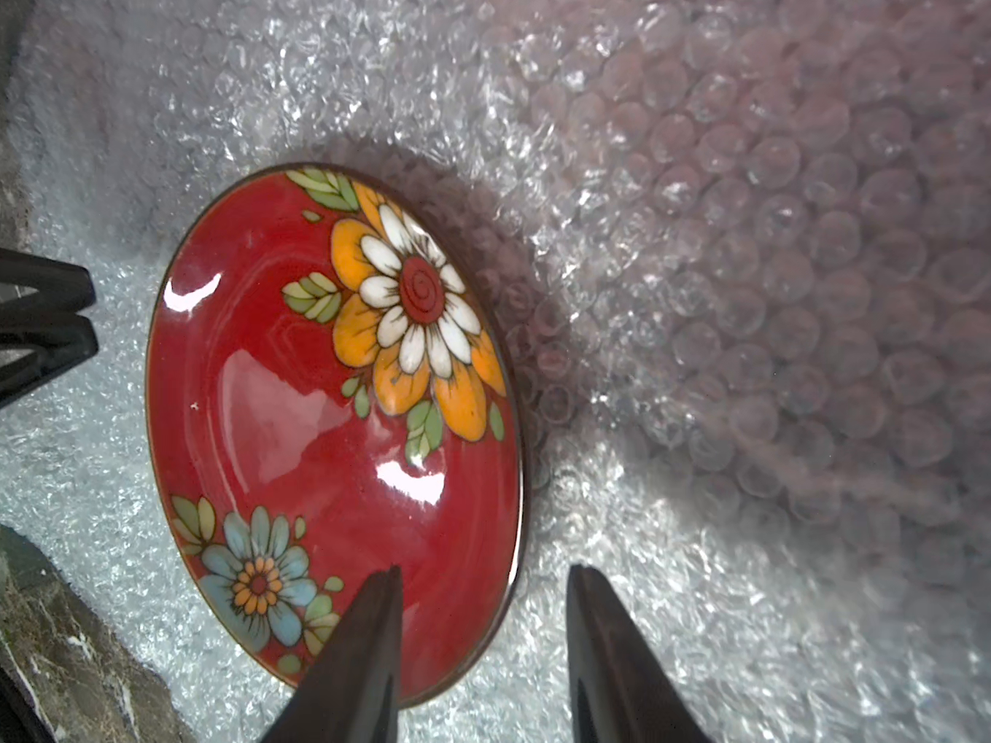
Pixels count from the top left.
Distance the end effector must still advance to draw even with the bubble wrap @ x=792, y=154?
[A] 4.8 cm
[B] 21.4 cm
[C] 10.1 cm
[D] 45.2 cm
A
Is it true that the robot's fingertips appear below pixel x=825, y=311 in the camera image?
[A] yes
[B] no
A
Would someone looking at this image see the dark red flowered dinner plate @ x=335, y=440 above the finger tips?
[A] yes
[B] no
A
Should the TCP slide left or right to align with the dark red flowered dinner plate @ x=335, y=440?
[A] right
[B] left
B
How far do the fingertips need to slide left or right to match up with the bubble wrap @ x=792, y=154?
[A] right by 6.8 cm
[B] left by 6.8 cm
A
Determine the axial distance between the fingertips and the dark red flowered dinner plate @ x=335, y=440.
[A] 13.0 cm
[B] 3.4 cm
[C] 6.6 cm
C
